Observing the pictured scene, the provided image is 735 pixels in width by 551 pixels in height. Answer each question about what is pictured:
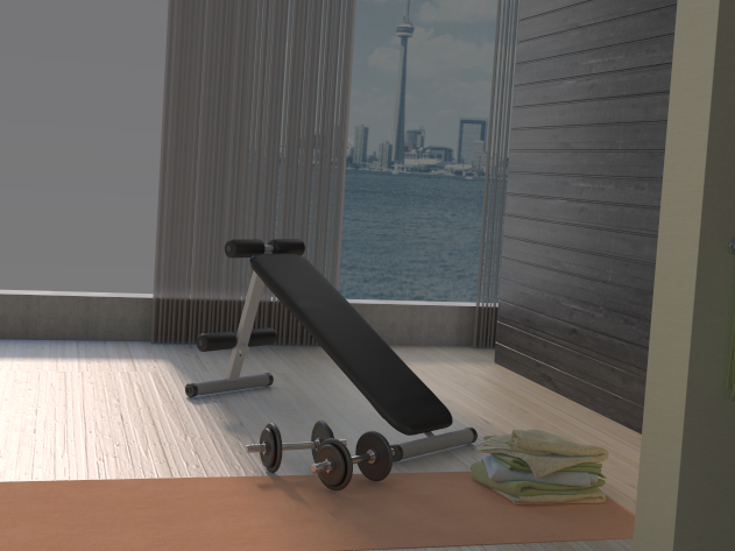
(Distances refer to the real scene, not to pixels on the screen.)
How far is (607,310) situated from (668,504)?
2139 mm

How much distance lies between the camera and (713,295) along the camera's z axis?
2804 mm

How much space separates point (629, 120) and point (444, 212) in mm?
30924

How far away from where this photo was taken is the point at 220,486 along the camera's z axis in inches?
138

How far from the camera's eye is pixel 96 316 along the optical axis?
6025 millimetres

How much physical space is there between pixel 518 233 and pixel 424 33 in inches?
1200

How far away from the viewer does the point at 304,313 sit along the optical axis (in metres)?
4.36

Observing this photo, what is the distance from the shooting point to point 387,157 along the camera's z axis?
35947 millimetres

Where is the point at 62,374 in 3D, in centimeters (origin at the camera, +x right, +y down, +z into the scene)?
(-150, 48, 508)

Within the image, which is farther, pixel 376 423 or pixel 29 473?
pixel 376 423

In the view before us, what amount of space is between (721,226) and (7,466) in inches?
96.8

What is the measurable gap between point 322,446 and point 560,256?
2316mm

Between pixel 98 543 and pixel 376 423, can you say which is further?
pixel 376 423

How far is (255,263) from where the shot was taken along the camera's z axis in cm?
454

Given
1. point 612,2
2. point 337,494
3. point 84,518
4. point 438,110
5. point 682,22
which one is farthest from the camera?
point 438,110

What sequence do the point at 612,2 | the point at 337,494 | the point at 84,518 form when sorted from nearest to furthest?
the point at 84,518 < the point at 337,494 < the point at 612,2

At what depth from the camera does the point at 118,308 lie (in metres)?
6.06

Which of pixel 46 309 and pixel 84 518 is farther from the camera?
pixel 46 309

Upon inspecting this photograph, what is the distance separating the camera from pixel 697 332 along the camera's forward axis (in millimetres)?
2803

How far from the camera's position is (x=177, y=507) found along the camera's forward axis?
3.27 m

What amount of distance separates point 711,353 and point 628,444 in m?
1.71

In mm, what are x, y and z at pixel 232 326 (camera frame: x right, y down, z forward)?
(-809, 305, 6194)

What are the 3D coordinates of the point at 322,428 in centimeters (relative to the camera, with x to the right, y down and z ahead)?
(-17, 55, 378)
